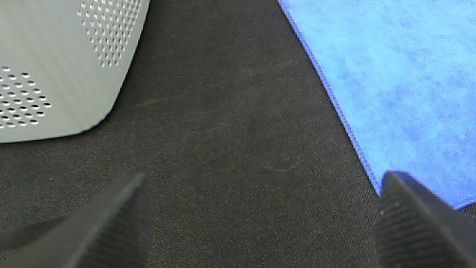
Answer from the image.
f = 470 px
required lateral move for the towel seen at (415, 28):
right
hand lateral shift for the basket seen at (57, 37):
left: 15 centimetres
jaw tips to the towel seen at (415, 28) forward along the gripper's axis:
39 centimetres
